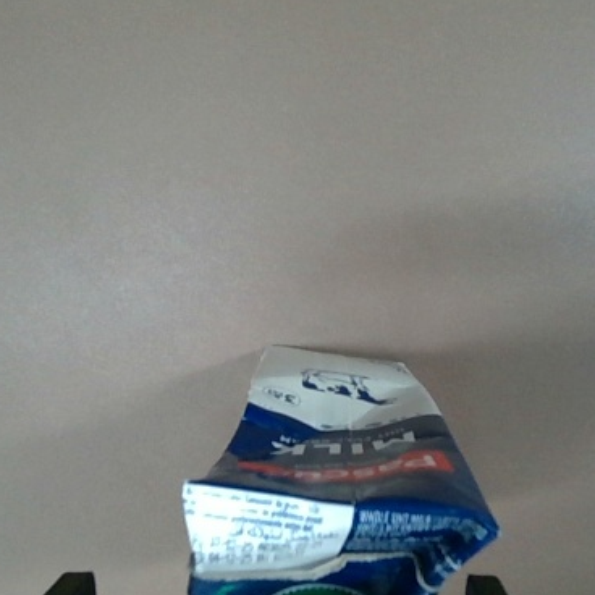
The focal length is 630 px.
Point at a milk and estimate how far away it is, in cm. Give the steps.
Pixel: (332, 500)
Edge pixels: (184, 518), (473, 557)
Size in the image = sqrt((473 - 184)**2 + (557 - 518)**2) = 292 px
Real size ~ 6.3 cm
Depth = focal length * real size / size in the image = 630 * 6.3 / 292 = 13.6 cm
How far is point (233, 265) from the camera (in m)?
0.310
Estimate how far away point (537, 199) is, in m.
0.304
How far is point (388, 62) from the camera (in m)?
0.293
